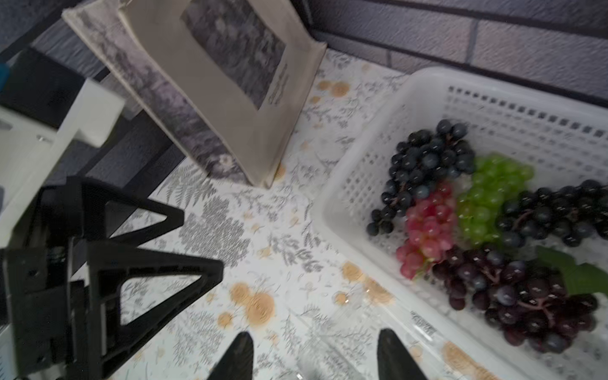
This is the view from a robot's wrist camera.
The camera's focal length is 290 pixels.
depth from camera for point (x=373, y=287)
It's about 37.7 cm away.
is the canvas bag located at (x=209, y=104) behind point (x=71, y=297) depth-wise
(Y/N)
Y
Estimate the distance that separates the canvas bag located at (x=209, y=104) and point (x=127, y=48).
11.7 cm
If you stretched a string from point (x=29, y=266) straight to point (x=373, y=287), how long would it be?
Around 33.6 cm, point to point.
Measure point (x=442, y=237) to point (x=71, y=297), straight line.
approx 32.5 cm
the camera and point (x=127, y=48) less than 78 cm apart? (Y/N)
Y
Tell me which of point (x=29, y=266) and point (x=273, y=185) sits nearer to the lens.
It's point (x=29, y=266).
Verify: point (x=442, y=237) has smaller depth from the camera than point (x=571, y=76). (Y/N)
Y
